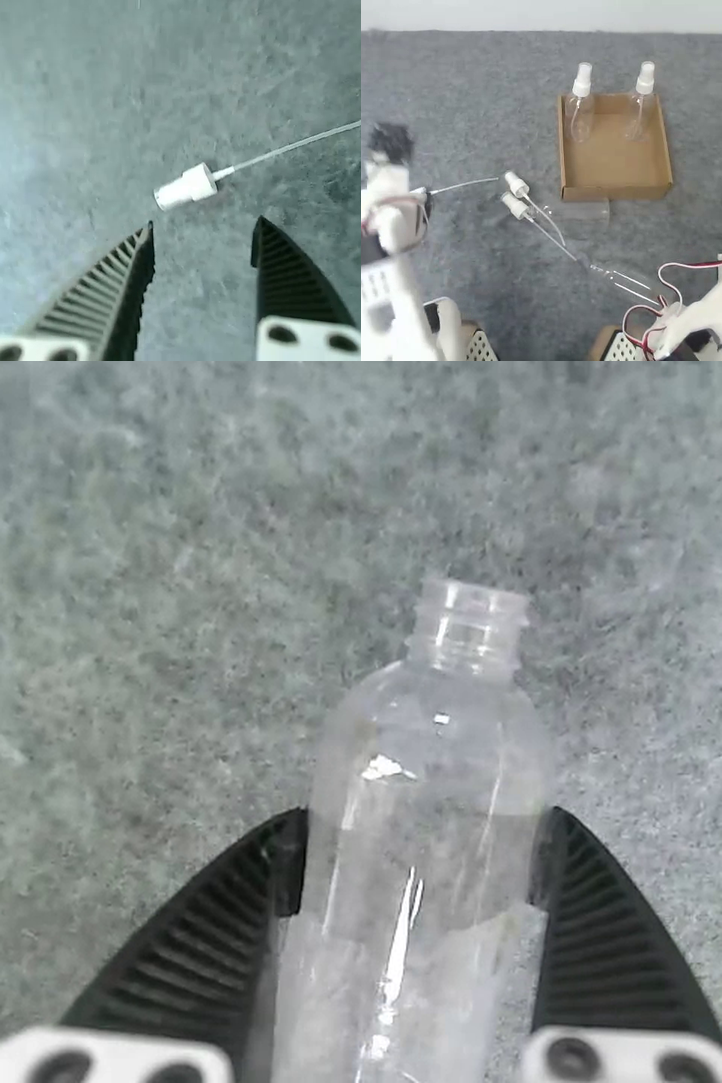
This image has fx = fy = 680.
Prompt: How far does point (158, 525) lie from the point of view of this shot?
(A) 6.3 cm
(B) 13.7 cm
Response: (B) 13.7 cm

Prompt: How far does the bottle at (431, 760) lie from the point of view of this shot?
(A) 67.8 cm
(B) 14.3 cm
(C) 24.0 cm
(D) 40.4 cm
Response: (B) 14.3 cm

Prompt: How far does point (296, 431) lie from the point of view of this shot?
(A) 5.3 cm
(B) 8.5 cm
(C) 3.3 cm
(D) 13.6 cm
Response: (D) 13.6 cm

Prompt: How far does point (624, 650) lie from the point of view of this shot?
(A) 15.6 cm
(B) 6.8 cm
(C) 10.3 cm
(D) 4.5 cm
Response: (A) 15.6 cm

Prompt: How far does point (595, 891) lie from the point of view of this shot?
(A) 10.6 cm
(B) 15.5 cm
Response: (A) 10.6 cm

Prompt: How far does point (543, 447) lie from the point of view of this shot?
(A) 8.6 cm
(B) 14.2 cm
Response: (B) 14.2 cm

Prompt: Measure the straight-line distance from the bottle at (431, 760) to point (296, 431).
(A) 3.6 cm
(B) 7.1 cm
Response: (B) 7.1 cm

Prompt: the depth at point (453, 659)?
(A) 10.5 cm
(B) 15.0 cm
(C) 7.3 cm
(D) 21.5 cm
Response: (B) 15.0 cm

